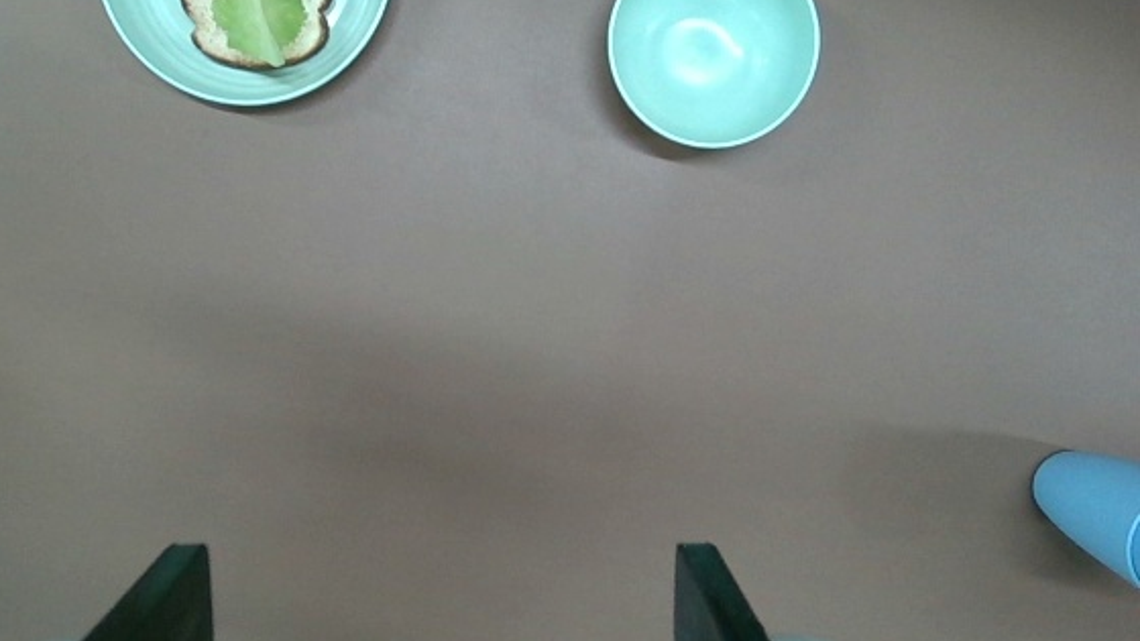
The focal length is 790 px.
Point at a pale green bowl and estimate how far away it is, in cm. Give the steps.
Position in the image: (715, 41)
Endpoints: (607, 42), (821, 42)
Apparent span = 821 - 607 = 214 px
Actual span ≈ 13.6 cm
Distance = focal length * actual span / apparent span = 790 * 13.6 / 214 = 50.2 cm
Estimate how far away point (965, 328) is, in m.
0.566
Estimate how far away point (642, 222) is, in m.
0.558
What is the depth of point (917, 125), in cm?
55.3
